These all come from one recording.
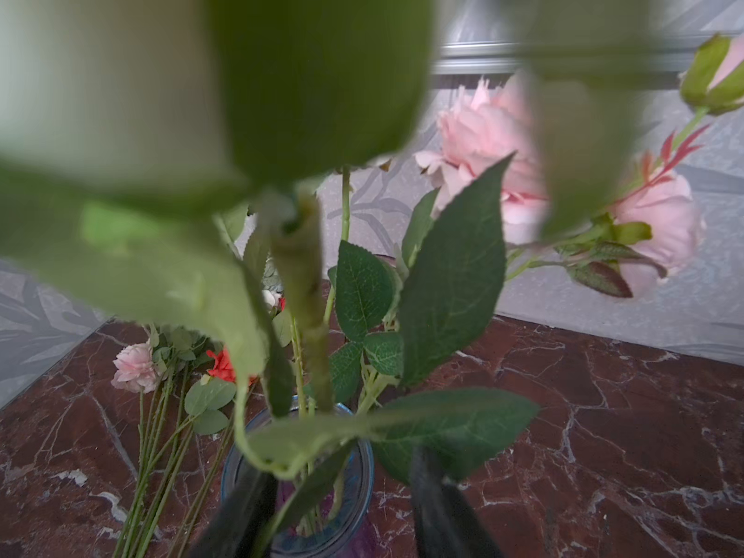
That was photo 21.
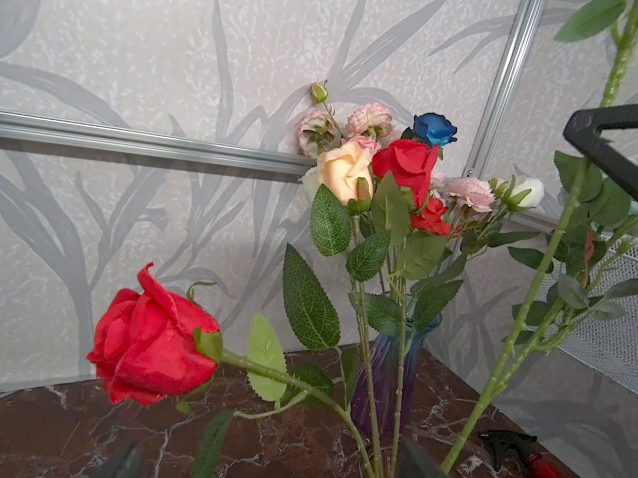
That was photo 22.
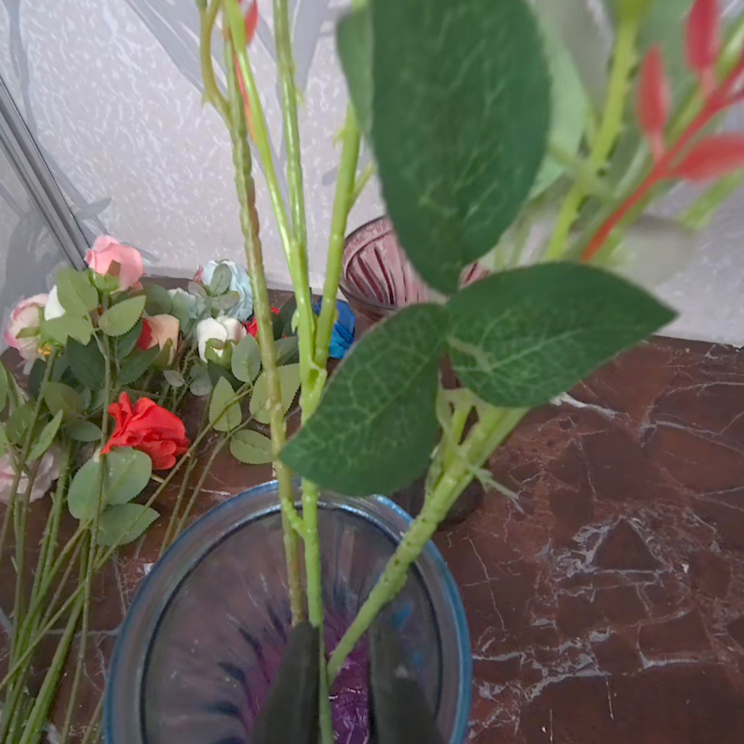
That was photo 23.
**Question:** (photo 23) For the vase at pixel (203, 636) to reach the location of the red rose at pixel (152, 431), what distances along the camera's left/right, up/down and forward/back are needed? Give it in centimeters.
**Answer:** left by 11; up by 3; forward by 25

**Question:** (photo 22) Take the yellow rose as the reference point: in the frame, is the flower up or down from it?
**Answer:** down

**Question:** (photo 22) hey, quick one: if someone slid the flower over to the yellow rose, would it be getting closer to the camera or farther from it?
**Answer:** farther

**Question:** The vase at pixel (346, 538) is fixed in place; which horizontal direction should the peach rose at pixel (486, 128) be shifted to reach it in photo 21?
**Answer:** left

